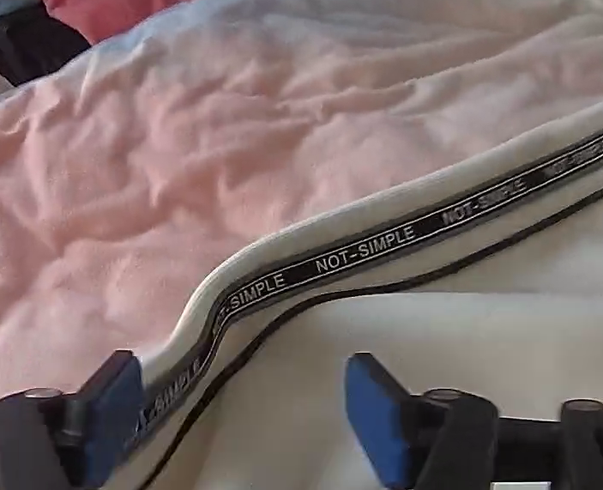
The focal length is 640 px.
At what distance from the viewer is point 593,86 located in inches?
11.91

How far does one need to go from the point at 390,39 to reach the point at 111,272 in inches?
7.79

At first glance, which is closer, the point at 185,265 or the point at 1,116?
the point at 185,265

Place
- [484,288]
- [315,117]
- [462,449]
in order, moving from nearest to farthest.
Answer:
[462,449]
[484,288]
[315,117]

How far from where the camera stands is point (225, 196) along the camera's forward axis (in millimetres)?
283

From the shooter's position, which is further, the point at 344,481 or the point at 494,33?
the point at 494,33

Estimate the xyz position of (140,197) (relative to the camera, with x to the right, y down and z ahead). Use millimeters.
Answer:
(-73, -21, 284)

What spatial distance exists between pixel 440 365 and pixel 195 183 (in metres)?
0.141

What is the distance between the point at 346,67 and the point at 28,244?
18.3 cm

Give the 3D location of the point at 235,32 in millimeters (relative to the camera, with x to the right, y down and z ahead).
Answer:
(-37, -124, 356)

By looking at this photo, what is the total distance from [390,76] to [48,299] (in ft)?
0.659

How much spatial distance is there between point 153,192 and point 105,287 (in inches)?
2.09

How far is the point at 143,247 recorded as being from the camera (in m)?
0.269

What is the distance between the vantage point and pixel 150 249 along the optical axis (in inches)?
10.52

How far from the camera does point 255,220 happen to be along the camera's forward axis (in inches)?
10.74

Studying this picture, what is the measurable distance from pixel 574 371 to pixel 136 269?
175 millimetres

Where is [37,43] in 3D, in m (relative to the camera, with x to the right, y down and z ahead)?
(-0.438, -0.336, 0.963)

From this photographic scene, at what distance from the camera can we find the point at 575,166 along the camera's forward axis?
0.826 feet

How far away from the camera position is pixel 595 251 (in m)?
0.233

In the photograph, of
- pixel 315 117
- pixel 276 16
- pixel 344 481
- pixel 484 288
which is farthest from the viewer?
pixel 276 16

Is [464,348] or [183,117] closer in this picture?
[464,348]

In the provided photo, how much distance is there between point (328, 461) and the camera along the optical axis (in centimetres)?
19.1

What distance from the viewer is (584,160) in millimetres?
253
